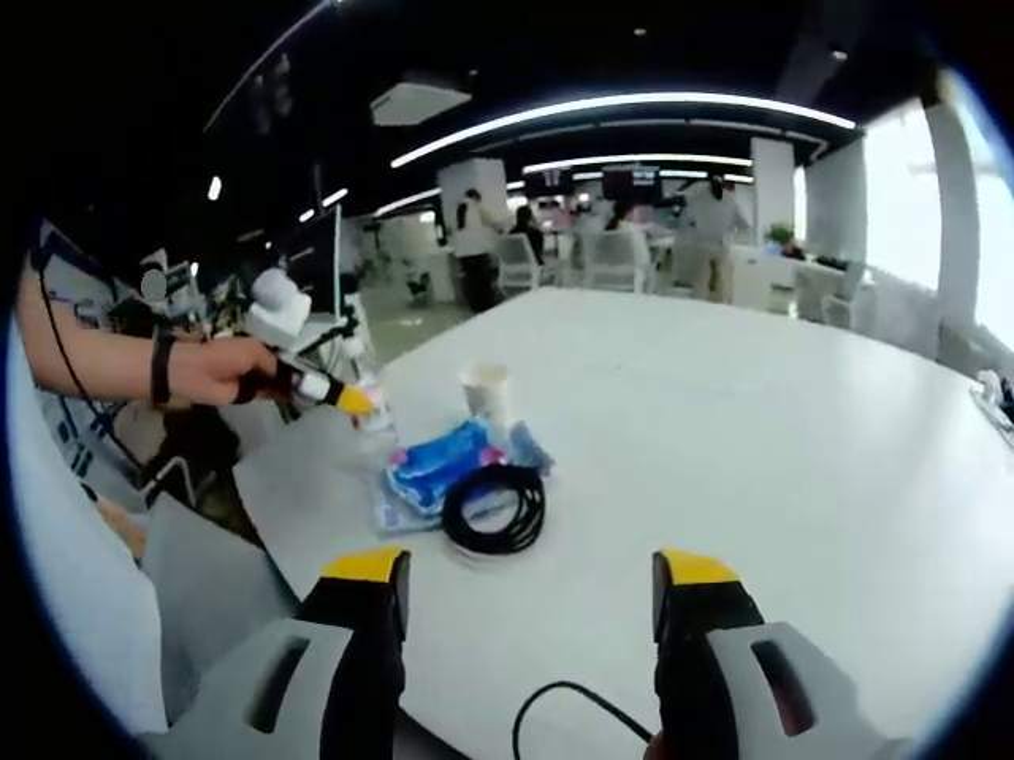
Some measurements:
- the paper cup width estimate: 0.06 m
- the paper cup depth (from camera): 0.47 m
